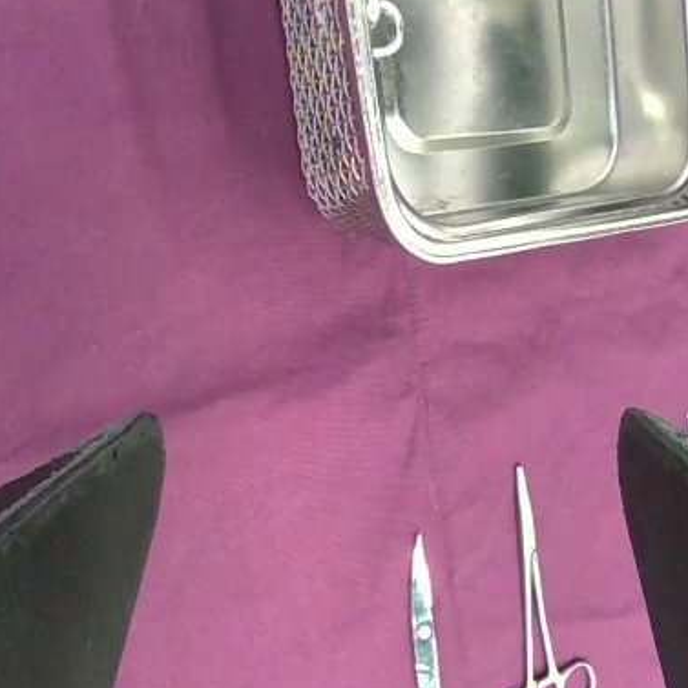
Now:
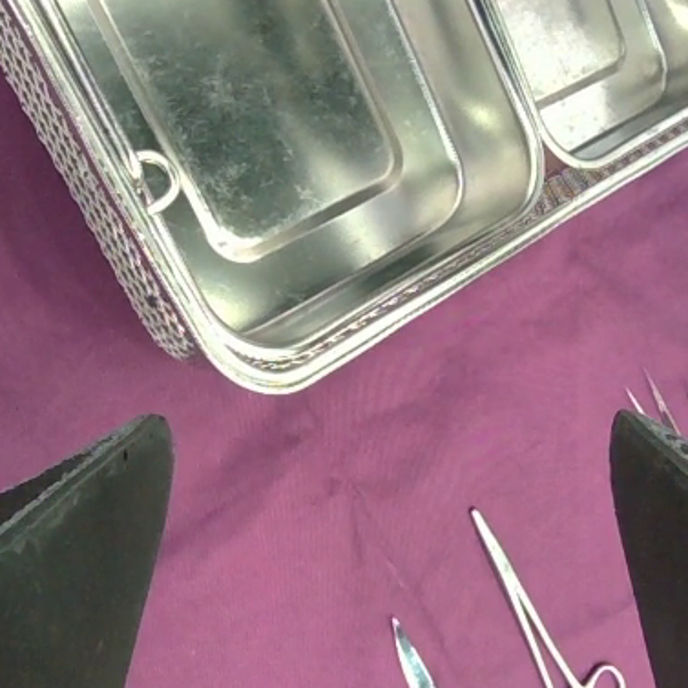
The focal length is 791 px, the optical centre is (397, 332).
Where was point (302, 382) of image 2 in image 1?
[444, 257]
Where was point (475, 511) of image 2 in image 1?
[520, 468]
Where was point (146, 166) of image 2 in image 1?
[382, 15]
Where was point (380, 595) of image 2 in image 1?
[414, 507]
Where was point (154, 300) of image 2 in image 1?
[337, 140]
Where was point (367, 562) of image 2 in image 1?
[413, 473]
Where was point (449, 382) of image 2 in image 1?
[537, 339]
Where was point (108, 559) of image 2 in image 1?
on the gripper
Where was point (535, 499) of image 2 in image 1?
[575, 479]
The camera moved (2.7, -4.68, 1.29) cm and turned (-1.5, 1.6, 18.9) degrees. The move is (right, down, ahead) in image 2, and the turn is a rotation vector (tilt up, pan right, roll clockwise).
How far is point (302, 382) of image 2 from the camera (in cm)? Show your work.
Match in image 1: (444, 257)
Lens distortion: small
Without the rotation = (444, 257) rotated by (1.5, -1.6, -18.9) degrees = (392, 229)
Shift in y = 229 - 382 = -153 px
Pixels from centre = 229 - 332 = -103 px
Depth = (focal length × move down - pixels from centre × move ahead) / shift = (791 × (-4.68) - (-103) × 1.29) / (-153) = (-3701.88 - (-132.87)) / (-153) = -3569.01 / (-153) = 23.3 cm
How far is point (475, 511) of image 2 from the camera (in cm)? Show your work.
Match in image 1: (520, 468)
Lens distortion: small
Without the rotation = (520, 468) rotated by (1.5, -1.6, -18.9) degrees = (531, 403)
Shift in y = 403 - 511 = -108 px
Pixels from centre = 403 - 332 = 71 px
Depth = (focal length × move down - pixels from centre × move ahead) / shift = (791 × (-4.68) - 71 × 1.29) / (-108) = (-3701.88 - 91.59) / (-108) = -3793.47 / (-108) = 35.1 cm
